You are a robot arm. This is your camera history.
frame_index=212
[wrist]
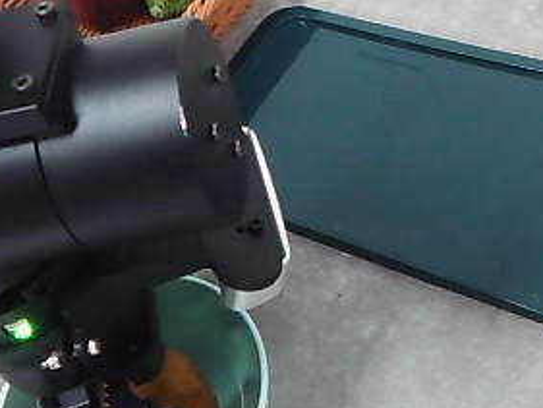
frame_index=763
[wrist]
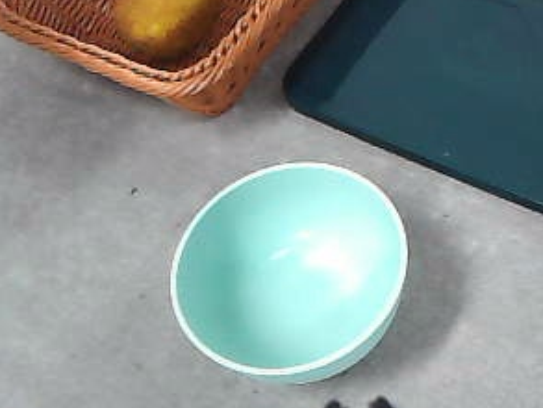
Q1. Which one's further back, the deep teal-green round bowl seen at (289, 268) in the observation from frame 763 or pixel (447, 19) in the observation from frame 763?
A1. pixel (447, 19) in the observation from frame 763

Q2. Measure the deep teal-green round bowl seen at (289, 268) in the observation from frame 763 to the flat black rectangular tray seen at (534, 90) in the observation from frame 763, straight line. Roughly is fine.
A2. about 18 centimetres

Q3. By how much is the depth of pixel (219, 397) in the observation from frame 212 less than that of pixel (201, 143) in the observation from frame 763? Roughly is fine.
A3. 14 centimetres

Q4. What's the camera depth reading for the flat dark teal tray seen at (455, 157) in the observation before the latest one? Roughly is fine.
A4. about 48 centimetres

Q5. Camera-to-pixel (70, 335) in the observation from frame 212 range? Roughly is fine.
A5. about 30 centimetres

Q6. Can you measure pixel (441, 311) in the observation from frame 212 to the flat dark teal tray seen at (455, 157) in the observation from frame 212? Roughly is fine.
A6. about 10 centimetres

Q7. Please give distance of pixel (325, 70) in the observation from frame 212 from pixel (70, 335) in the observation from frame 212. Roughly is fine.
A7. about 29 centimetres

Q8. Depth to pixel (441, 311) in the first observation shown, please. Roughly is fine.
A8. about 43 centimetres

